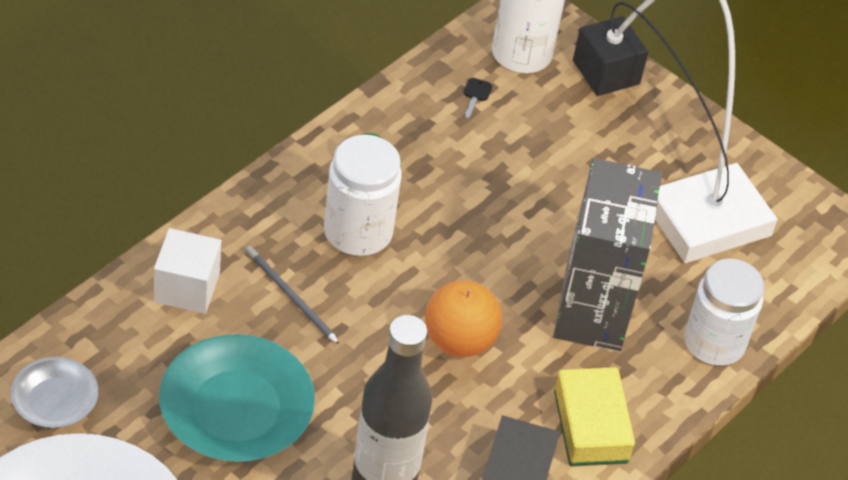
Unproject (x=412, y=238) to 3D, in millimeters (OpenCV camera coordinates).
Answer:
(-11, -1, 2195)

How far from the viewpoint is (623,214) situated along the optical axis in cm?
203.1

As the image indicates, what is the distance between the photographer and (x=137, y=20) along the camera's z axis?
338.8 cm

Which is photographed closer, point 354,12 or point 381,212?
point 381,212

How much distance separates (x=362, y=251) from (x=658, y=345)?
303 mm

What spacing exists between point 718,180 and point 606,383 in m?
0.280

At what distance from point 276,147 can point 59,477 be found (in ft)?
1.494

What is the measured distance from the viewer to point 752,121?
3.385 m

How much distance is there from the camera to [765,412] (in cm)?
303.1

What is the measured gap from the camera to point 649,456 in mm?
2055

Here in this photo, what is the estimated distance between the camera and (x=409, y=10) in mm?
3463

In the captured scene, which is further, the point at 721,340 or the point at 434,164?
the point at 434,164

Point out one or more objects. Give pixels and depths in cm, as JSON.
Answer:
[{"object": "bottle", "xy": [395, 409], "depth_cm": 187.4}]

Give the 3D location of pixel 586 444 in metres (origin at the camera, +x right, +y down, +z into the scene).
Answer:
(0.149, 0.187, 2.015)

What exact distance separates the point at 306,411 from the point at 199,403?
3.94 inches

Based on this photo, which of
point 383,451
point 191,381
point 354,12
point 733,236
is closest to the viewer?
point 383,451

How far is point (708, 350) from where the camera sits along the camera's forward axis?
6.929ft

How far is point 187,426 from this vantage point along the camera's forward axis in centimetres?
200.9
